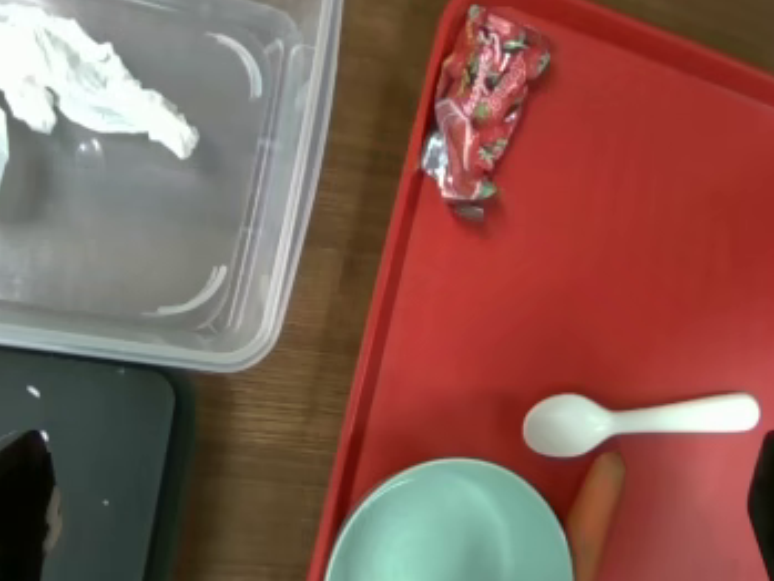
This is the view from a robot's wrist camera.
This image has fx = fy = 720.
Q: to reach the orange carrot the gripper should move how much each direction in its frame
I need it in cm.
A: right 9.6 centimetres, down 23.2 centimetres and forward 19.7 centimetres
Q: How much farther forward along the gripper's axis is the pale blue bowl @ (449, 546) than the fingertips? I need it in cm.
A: ~17.5 centimetres
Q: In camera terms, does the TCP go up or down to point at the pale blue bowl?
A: down
